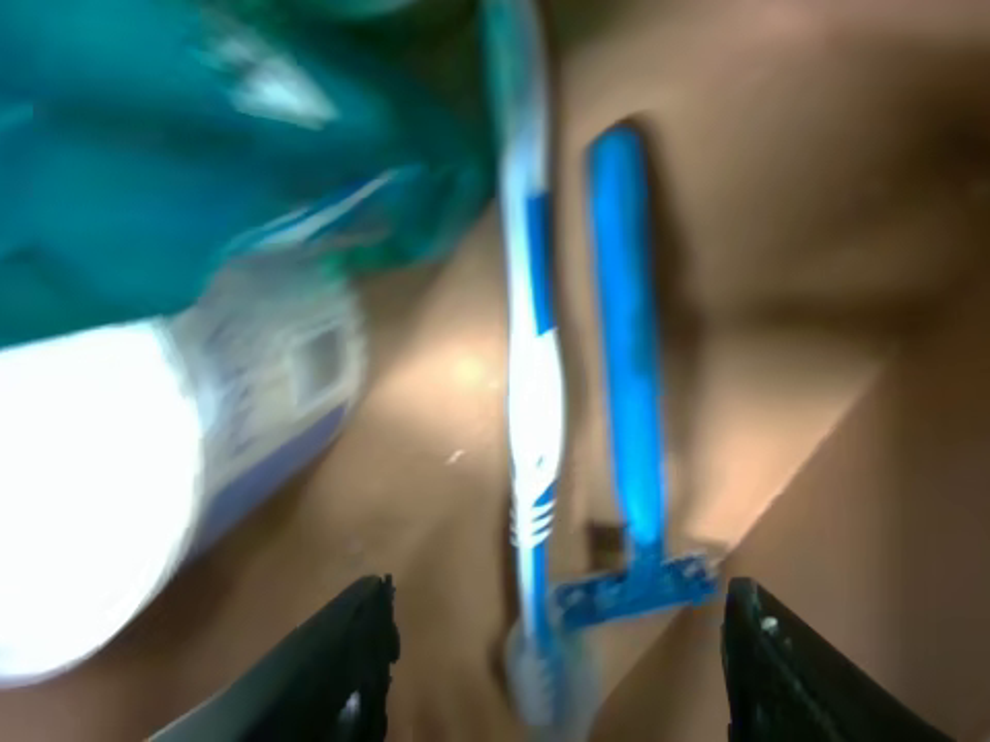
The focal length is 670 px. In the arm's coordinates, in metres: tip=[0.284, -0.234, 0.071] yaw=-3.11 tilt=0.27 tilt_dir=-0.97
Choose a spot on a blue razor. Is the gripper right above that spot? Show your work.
Blue razor: pixel (623, 435)
Going straight down, the gripper lands at: (603, 437)
Offset right in the picture ≈ 0.005 m
Offset up in the picture ≈ 0.003 m
Picture right, in the arm's axes = (cos(yaw), sin(yaw)) = (cos(-3.11), sin(-3.11)) = (-1.000, -0.032)
Picture up, in the arm's axes = (-sin(yaw), cos(yaw)) = (0.032, -1.000)
Move = offset right × picture right + offset up × picture up = 0.005 × (-1.000, -0.032) + 0.003 × (0.032, -1.000) = (-0.005, -0.003) m
Target = tip + move = (0.284, -0.234) + (-0.005, -0.003) = (0.279, -0.237) m
Distance to move = √((-0.005)² + (-0.003)²) = 0.006 m
Lined up (within 0.02 m)? 0.006 < 0.02, so yes
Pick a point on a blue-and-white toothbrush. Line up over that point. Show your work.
Blue-and-white toothbrush: pixel (531, 392)
Going straight down, the gripper lands at: (603, 437)
Offset right in the picture ≈ -0.018 m
Offset up in the picture ≈ 0.013 m
Picture right, in the arm's axes = (cos(yaw), sin(yaw)) = (cos(-3.11), sin(-3.11)) = (-1.000, -0.032)
Picture up, in the arm's axes = (-sin(yaw), cos(yaw)) = (0.032, -1.000)
Move = offset right × picture right + offset up × picture up = -0.018 × (-1.000, -0.032) + 0.013 × (0.032, -1.000) = (0.018, -0.012) m
Target = tip + move = (0.284, -0.234) + (0.018, -0.012) = (0.302, -0.246) m
Distance to move = √(0.018² + (-0.012)²) = 0.022 m
Lined up to begin with (within 0.02 m)? 0.022 ≥ 0.02, so no
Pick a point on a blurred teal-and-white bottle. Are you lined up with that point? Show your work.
Blurred teal-and-white bottle: pixel (130, 392)
Going straight down, the gripper lands at: (603, 437)
Offset right in the picture ≈ -0.062 m
Offset up in the picture ≈ 0.029 m
Picture right, in the arm's axes = (cos(yaw), sin(yaw)) = (cos(-3.11), sin(-3.11)) = (-1.000, -0.032)
Picture up, in the arm's axes = (-sin(yaw), cos(yaw)) = (0.032, -1.000)
Move = offset right × picture right + offset up × picture up = -0.062 × (-1.000, -0.032) + 0.029 × (0.032, -1.000) = (0.063, -0.027) m
Target = tip + move = (0.284, -0.234) + (0.063, -0.027) = (0.347, -0.261) m
Distance to move = √(0.063² + (-0.027)²) = 0.069 m
Lined up (within 0.02 m)? 0.069 ≥ 0.02, so no
